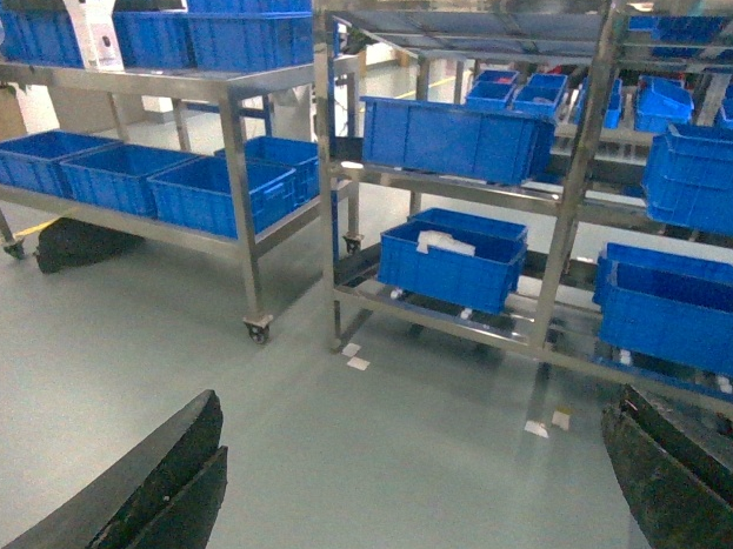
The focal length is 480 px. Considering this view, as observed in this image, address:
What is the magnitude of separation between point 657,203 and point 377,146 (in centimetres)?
70.5

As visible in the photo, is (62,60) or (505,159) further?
(62,60)

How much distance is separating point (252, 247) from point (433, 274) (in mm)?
585

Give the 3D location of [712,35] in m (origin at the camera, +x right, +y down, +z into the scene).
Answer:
(0.749, -0.519, 1.027)

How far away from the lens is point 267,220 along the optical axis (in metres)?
1.648

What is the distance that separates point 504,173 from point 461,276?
0.367 m

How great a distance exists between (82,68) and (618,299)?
73.72 inches

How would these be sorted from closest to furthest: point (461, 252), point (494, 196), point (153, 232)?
point (494, 196), point (461, 252), point (153, 232)

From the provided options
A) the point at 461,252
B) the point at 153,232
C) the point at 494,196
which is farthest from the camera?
the point at 153,232

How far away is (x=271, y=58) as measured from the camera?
60.40 inches

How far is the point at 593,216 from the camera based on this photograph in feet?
3.468

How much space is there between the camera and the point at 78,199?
1902mm

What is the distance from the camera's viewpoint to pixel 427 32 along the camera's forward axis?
1.328 metres

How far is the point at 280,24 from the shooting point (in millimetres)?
1517

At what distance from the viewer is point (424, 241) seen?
1.459 meters

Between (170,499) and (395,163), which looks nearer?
(170,499)

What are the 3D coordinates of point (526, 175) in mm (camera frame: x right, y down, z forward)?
(395, -244, 1174)

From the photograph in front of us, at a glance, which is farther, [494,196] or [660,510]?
[494,196]

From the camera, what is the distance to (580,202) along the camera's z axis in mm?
1060

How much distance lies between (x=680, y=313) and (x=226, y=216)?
1.347 meters

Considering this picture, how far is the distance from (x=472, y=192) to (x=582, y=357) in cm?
53.6

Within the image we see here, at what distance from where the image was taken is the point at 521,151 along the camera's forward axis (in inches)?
45.02

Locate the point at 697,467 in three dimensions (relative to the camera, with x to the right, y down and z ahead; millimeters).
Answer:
(54, 31, 75)
